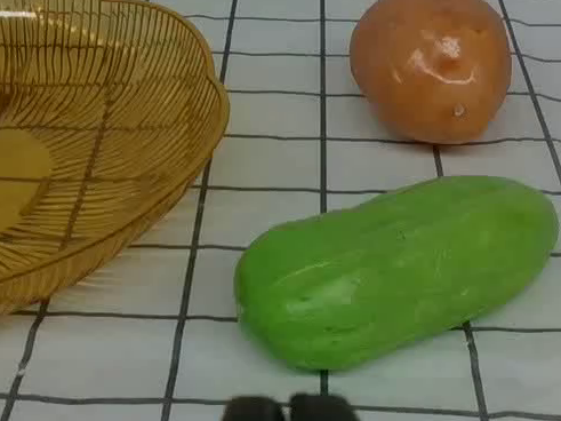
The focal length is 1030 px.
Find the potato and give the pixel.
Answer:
(431, 61)

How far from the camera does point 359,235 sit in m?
0.330

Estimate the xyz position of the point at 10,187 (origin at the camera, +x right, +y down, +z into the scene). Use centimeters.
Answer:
(-10.8, -0.9, 41.1)

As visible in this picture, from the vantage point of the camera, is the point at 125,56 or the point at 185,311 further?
the point at 125,56

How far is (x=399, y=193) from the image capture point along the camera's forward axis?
0.357 metres

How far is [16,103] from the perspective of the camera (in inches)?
18.20

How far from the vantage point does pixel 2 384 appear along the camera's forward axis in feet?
1.058

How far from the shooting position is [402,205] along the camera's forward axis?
0.347 m

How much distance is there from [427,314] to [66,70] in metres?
0.223

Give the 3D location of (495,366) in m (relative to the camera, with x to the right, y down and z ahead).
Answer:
(0.069, 0.050, 0.338)

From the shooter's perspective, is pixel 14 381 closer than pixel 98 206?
Yes

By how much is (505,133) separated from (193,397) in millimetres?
206

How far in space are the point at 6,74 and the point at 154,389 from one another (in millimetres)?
209

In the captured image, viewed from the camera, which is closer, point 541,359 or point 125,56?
point 541,359

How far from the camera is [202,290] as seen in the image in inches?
14.29

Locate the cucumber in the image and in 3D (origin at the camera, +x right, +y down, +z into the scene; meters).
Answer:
(398, 269), at (0.037, 0.018, 0.323)

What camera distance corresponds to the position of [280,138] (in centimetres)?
44.8

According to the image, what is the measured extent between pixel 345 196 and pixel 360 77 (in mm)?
59

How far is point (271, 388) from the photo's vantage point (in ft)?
1.066
